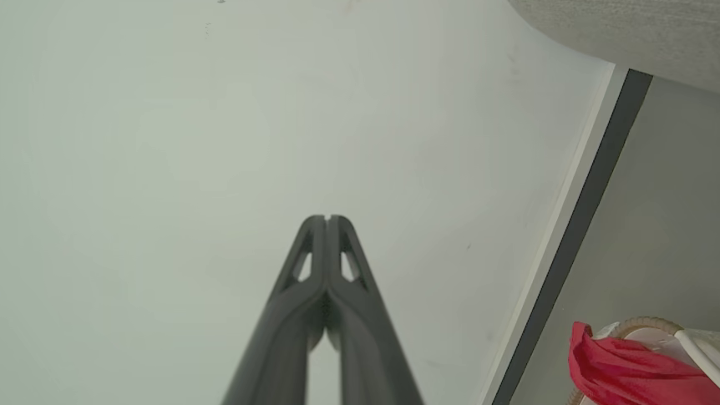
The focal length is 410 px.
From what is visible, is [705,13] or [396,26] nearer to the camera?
[705,13]

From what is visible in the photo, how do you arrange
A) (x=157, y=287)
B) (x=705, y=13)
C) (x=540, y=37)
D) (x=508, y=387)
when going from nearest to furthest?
(x=705, y=13)
(x=540, y=37)
(x=157, y=287)
(x=508, y=387)

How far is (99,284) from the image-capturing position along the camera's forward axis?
0.632 m

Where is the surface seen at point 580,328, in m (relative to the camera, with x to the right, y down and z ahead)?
(0.257, 0.148, 0.491)

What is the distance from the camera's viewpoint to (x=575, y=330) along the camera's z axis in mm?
498

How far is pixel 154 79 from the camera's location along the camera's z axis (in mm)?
507

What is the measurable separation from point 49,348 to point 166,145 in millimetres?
462

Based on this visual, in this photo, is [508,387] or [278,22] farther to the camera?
[508,387]

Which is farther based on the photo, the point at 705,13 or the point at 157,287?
the point at 157,287

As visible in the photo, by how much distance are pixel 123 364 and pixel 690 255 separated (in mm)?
905

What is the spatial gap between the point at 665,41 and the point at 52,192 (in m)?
0.700

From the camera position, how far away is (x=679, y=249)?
21.53 inches

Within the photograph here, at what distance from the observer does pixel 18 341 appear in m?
0.662

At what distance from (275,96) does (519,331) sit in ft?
2.004

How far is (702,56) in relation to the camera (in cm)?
21.4

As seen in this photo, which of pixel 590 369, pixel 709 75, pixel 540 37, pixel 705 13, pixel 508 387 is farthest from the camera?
pixel 508 387

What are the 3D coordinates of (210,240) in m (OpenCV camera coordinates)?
(-0.236, 0.060, 0.622)

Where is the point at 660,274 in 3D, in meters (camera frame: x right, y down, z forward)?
(0.407, 0.098, 0.571)

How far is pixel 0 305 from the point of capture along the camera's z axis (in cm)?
62.3

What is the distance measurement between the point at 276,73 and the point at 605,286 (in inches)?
23.61

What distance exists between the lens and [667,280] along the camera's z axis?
559 millimetres

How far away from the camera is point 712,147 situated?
0.509 metres

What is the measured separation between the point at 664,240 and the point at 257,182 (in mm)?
570
